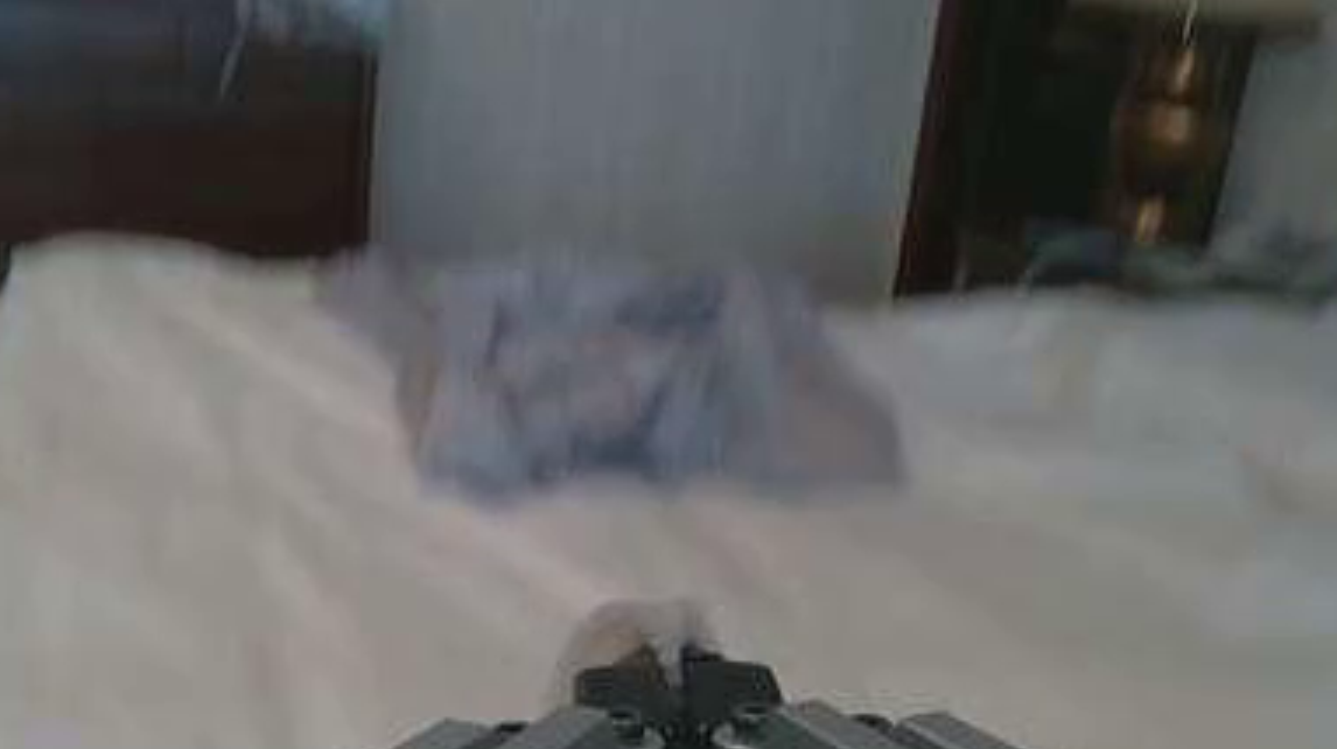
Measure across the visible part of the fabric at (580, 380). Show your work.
Physical size ≈ 41.0 cm
Edge pixels: (401, 375), (867, 388)
Size in pixels = sqrt((867 - 401)^2 + (388 - 375)^2) = 466 px
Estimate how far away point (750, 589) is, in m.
0.833
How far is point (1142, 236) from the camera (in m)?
2.573
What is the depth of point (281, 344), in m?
1.248
